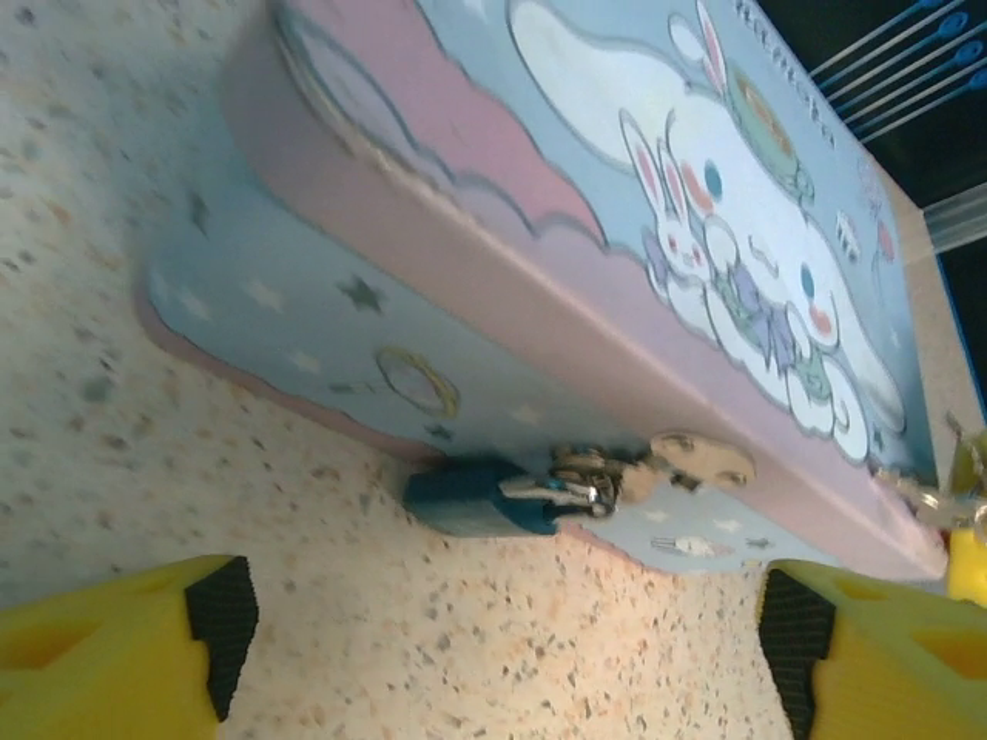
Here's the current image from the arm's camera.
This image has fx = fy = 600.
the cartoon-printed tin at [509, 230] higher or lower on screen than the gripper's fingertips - higher
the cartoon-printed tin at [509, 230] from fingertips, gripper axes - 0.001 m to the right, then 0.056 m up, then 0.000 m back
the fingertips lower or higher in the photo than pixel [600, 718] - higher
